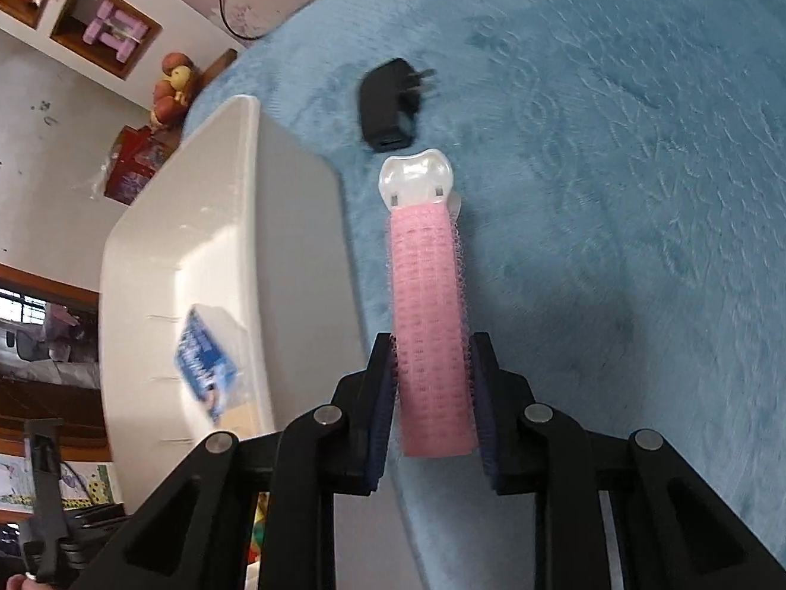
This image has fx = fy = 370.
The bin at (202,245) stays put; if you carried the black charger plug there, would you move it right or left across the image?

left

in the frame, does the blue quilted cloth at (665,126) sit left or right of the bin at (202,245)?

right

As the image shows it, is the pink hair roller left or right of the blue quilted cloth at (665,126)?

left

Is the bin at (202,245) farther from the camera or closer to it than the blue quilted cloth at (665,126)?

farther

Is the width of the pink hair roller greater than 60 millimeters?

no

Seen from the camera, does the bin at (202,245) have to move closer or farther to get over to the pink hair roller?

closer

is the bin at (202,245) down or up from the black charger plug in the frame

down

